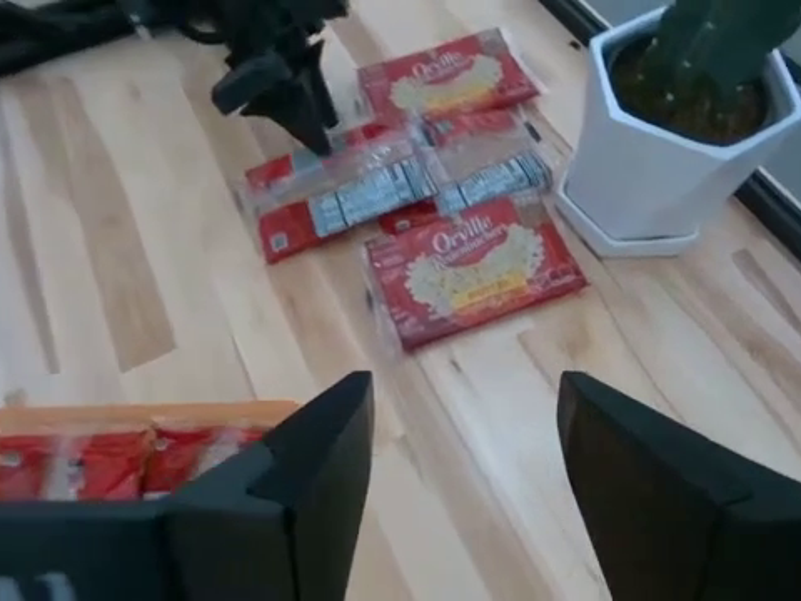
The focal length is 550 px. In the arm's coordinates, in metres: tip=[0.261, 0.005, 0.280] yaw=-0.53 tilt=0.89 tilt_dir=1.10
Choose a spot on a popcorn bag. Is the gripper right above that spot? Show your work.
Popcorn bag: at (476, 266)
Spot straight below the gripper: (468, 552)
Offset right in the picture ≈ 0.015 m
Offset up in the picture ≈ 0.209 m
Picture right, in the arm's axes = (cos(yaw), sin(yaw)) = (cos(-0.53), sin(-0.53)) = (0.863, -0.506)
Picture up, in the arm's axes = (-sin(yaw), cos(yaw)) = (0.506, 0.863)
Move = offset right × picture right + offset up × picture up = 0.015 × (0.863, -0.506) + 0.209 × (0.506, 0.863) = (0.119, 0.173) m
Goal = tip + move = (0.261, 0.005) + (0.119, 0.173) = (0.380, 0.178) m
Length of the move = √(0.119² + 0.173²) = 0.210 m
Lined up (within 0.02 m)? 0.210 ≥ 0.02, so no
